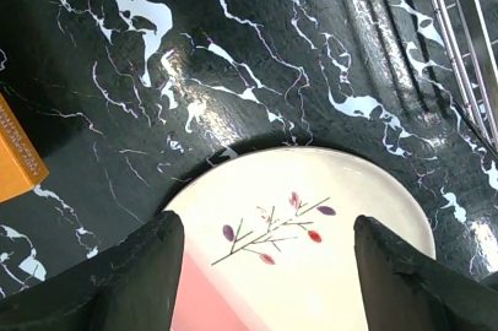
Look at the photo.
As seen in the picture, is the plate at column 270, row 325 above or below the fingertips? below
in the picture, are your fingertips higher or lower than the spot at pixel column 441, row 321 higher
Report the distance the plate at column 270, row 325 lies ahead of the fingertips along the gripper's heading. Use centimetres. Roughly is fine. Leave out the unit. 5
